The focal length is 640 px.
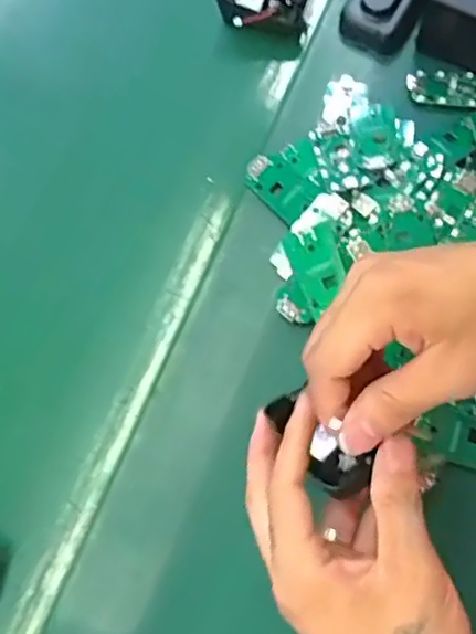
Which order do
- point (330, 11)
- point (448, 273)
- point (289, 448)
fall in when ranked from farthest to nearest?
point (330, 11), point (289, 448), point (448, 273)

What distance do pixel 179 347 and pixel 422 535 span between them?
0.712 feet

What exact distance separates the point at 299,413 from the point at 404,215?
174mm

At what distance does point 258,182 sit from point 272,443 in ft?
0.648

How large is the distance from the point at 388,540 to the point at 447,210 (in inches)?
8.85

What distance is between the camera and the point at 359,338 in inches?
10.28

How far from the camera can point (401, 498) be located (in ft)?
0.892

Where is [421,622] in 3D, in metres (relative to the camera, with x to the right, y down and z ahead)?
(0.072, 0.119, 0.249)

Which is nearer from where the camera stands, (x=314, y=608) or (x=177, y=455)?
(x=314, y=608)

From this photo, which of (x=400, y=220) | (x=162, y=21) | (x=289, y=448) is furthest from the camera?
(x=162, y=21)

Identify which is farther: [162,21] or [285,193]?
[162,21]

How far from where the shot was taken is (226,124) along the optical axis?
643 millimetres

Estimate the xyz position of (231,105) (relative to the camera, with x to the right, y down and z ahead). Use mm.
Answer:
(-5, -211, 631)

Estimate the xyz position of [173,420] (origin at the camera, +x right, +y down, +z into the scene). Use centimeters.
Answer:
(-3.8, 6.4, 41.9)

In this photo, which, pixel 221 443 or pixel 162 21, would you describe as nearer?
pixel 221 443

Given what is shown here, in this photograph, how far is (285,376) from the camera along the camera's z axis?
0.422 meters

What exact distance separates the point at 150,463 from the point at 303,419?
0.156 meters

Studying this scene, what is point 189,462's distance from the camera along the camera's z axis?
41.6 cm

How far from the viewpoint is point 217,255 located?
1.474ft

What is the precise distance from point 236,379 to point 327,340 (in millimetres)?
158

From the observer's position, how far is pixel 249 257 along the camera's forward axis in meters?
0.438

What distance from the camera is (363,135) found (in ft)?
1.422

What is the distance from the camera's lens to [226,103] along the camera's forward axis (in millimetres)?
630
